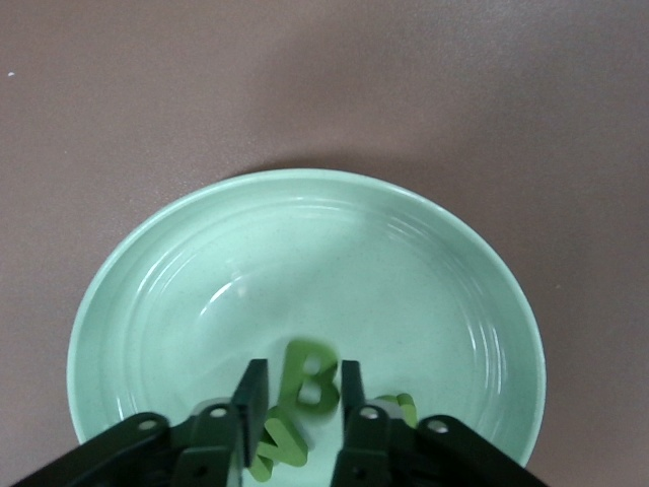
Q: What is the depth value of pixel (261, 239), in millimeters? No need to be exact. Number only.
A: 169
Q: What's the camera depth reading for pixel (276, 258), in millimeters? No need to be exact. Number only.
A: 172
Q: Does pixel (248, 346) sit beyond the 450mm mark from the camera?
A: No.
